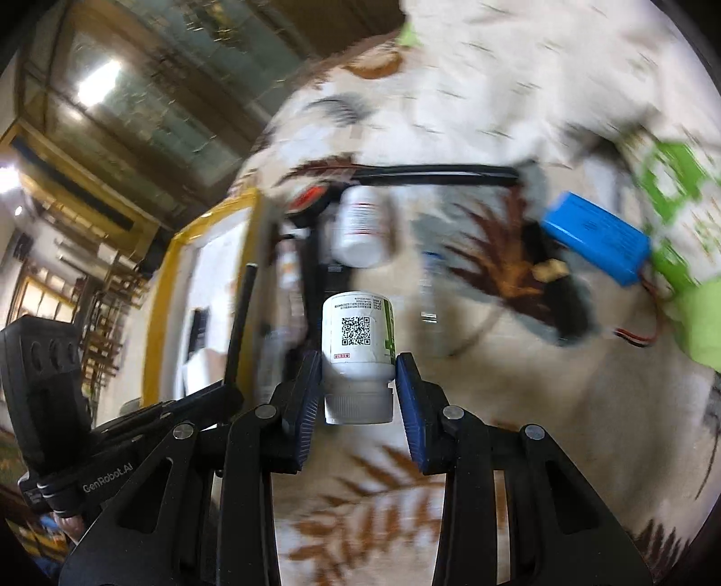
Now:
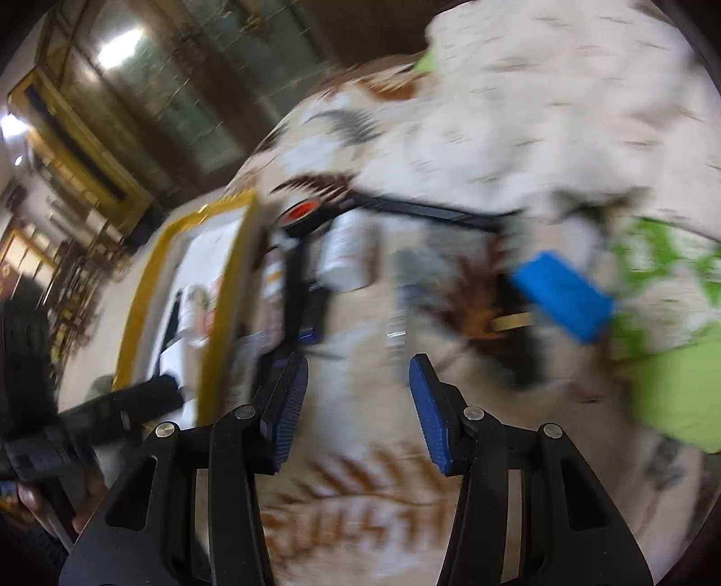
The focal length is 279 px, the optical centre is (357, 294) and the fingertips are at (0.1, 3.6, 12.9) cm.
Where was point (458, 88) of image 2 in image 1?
[444, 49]
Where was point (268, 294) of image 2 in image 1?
[285, 286]
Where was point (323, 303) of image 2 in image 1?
[344, 284]
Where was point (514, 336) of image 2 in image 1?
[550, 289]
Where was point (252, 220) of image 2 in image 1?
[259, 217]
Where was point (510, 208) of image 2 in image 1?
[522, 157]
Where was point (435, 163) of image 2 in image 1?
[436, 125]
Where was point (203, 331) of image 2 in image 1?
[224, 337]
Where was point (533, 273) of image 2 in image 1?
[559, 219]
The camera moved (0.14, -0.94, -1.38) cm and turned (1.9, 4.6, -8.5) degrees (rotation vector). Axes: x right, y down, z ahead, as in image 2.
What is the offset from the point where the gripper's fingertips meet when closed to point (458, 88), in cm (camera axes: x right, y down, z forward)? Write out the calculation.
Match in image 1: (444, 49)
Lens distortion: too large to triangulate
Depth: about 20.0 cm
Right of the camera: about 9.7 cm
Down from the camera: about -19.8 cm
From the fingertips = (right, down, depth) - fingertips = (9.7, -19.8, 20.0) - (0.1, 3.6, 12.9) = (9.6, -23.4, 7.1) cm
Between the fingers? no
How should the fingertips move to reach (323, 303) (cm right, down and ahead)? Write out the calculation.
Match in image 1: (344, 284)
Lens distortion: small
With the camera's turn undone = (344, 284) rotated by (-1.9, -4.6, 8.5) degrees = (322, 290)
Disparity in y = 290 - 303 = -13 px
Pixels from centre = 290 - 294 = -4 px
Depth = (focal length * move down - pixels from centre * move ahead) / disparity = (279 * (-0.94) - (-4) * (-1.38)) / (-13) = (-262.26 - 5.52) / (-13) = -267.78 / (-13) = 20.6 cm
Right of the camera = (x - centre x) * depth / focal length = (323 - 357) * 20.6 / 279 = -2.5 cm
Down from the camera = (y - centre y) * depth / focal length = (303 - 294) * 20.6 / 279 = 0.7 cm
From the fingertips = (right, down, depth) - fingertips = (-2.5, 0.7, 20.6) - (0.1, 3.6, 12.9) = (-2.6, -2.9, 7.7) cm
Between the fingers? no
